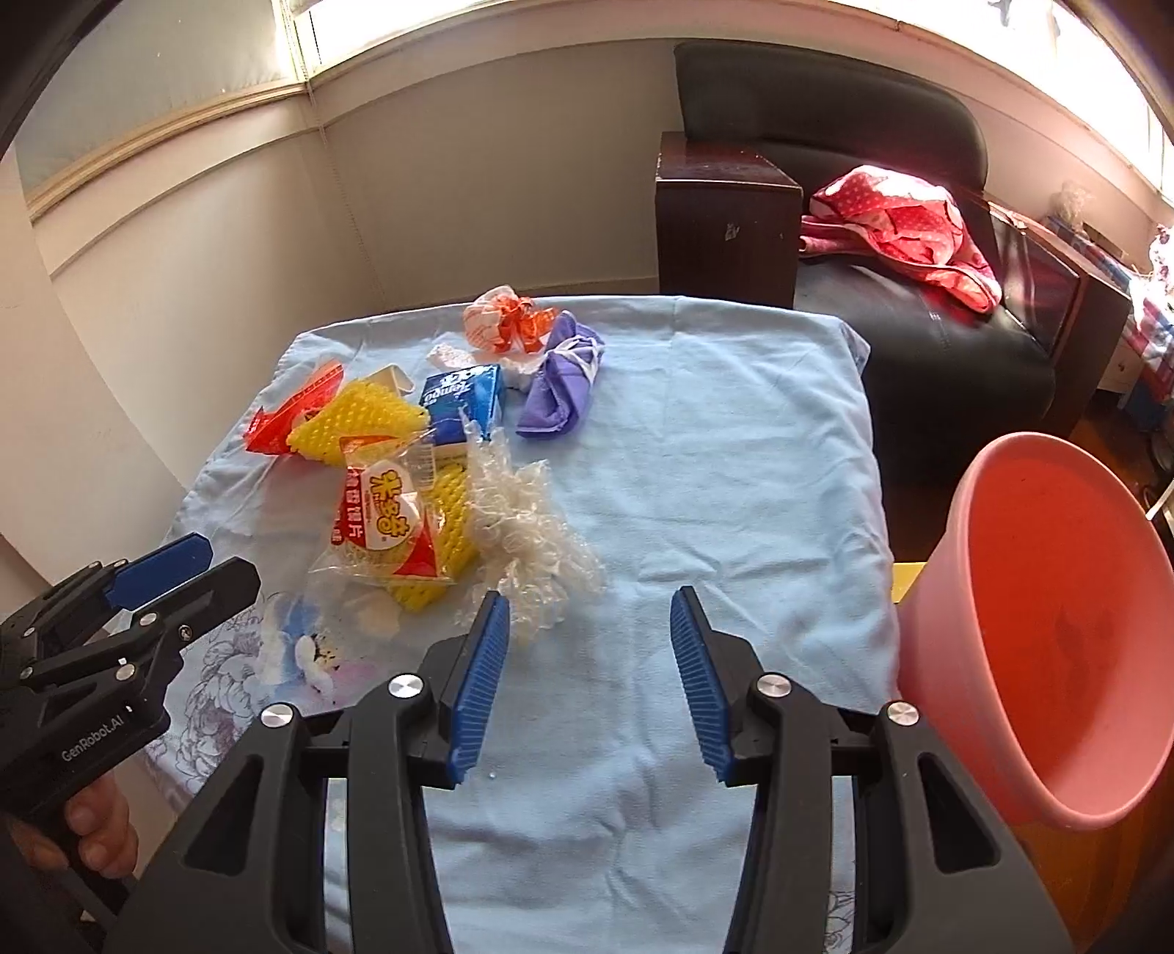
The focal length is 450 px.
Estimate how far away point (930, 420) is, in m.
0.56
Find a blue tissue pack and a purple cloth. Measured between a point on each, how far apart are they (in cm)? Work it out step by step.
Blue tissue pack: pixel (470, 389), depth ≈ 26.8 cm
Purple cloth: pixel (560, 392), depth ≈ 26.7 cm
Offset across the image ≈ 5.6 cm
Depth offset = 26.8 - 26.7 = 0.1 cm
Straight-line distance = √(offset across the image² + depth offset²) = √(5.6² + 0.1²) = 5.6 cm
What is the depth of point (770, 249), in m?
0.47
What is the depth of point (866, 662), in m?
0.15
